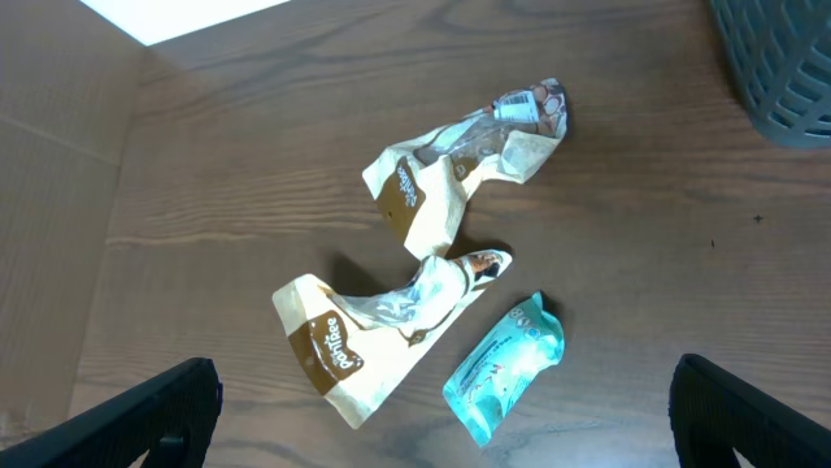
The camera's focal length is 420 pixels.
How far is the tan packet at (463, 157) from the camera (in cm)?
42.2
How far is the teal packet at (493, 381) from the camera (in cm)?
34.7
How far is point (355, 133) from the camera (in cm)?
50.4
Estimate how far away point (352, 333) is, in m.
0.396
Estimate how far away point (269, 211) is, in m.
0.524
